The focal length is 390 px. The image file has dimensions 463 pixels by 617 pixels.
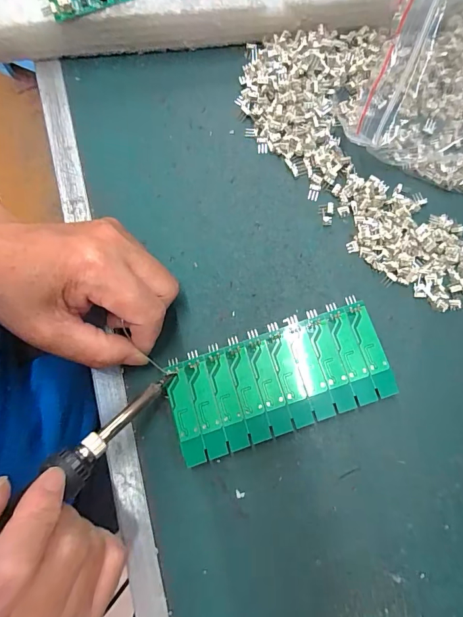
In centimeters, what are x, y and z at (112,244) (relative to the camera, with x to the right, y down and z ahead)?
(-6.3, -3.6, 22.1)

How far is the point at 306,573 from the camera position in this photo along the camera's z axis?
0.240 meters

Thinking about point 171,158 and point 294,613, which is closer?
point 294,613

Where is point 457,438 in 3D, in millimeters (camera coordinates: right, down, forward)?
(146, 83, 236)

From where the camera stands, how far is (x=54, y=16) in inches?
10.62

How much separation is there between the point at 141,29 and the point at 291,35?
0.356ft

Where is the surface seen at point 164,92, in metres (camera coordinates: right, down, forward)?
(-0.049, -0.165, 0.297)

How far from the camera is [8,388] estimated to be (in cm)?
33.1

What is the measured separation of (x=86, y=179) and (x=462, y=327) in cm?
28.5

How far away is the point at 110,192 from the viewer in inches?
11.41

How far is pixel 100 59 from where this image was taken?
306mm

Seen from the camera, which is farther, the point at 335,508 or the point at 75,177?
the point at 75,177

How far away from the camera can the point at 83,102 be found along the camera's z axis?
30.2 centimetres

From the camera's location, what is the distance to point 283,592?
0.241 m

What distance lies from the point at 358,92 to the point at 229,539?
0.316 meters

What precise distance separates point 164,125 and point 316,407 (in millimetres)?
229

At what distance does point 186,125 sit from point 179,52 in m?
0.062

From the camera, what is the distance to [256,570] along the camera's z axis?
0.804 feet

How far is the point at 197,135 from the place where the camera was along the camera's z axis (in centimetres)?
28.8

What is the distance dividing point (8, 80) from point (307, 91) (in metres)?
1.258
